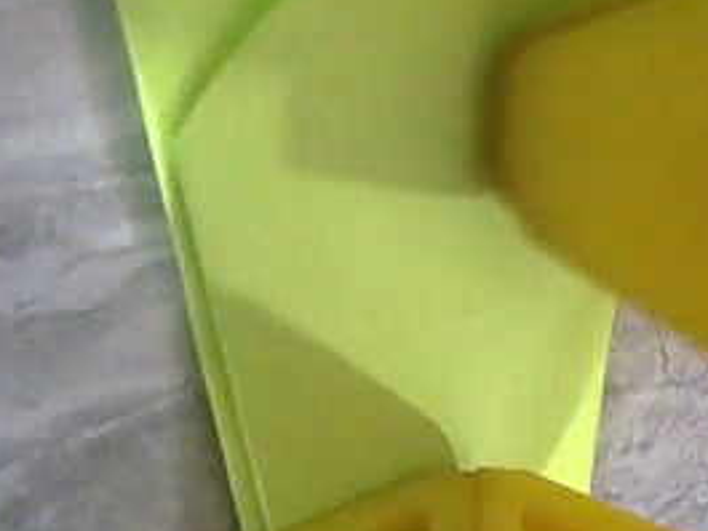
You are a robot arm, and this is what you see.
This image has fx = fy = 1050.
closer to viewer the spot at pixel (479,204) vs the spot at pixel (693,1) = spot at pixel (693,1)
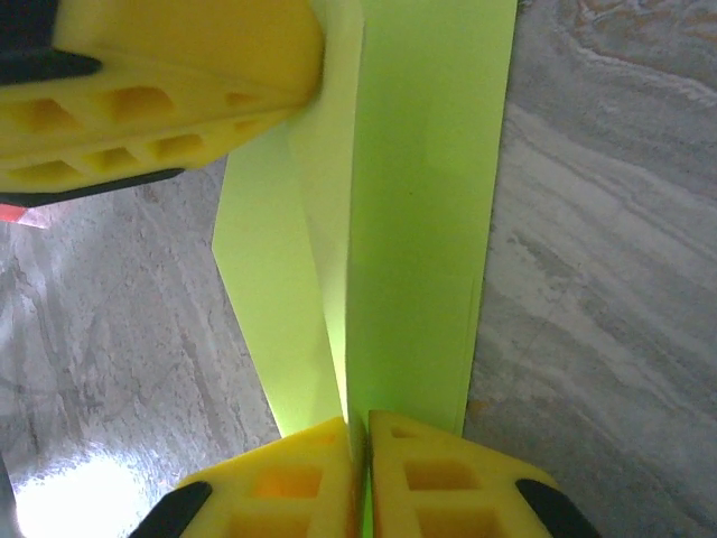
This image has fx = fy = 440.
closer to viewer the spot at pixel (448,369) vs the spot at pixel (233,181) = spot at pixel (448,369)
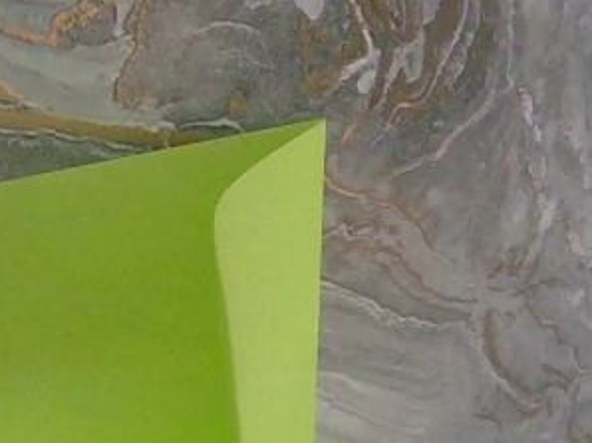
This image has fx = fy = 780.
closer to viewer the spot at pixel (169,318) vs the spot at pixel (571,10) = spot at pixel (169,318)
